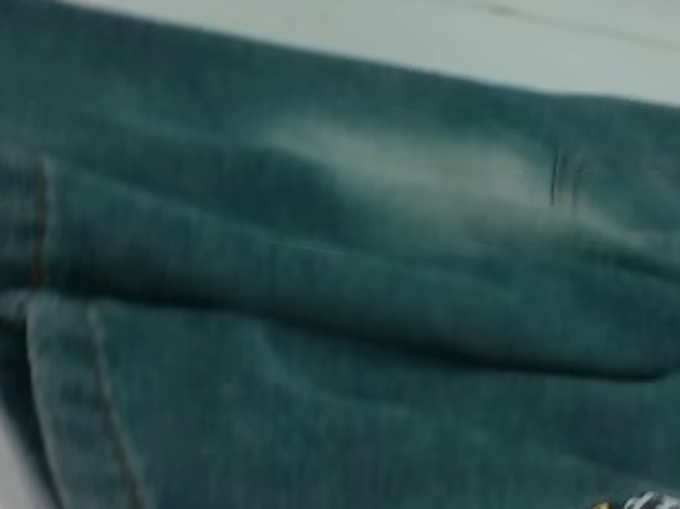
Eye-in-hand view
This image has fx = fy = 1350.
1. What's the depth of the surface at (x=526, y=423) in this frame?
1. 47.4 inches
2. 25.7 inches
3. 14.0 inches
3
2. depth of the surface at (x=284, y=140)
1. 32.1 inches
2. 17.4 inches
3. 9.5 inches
2
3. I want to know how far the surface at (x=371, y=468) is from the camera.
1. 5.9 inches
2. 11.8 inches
2
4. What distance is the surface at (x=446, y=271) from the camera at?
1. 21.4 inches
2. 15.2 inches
2
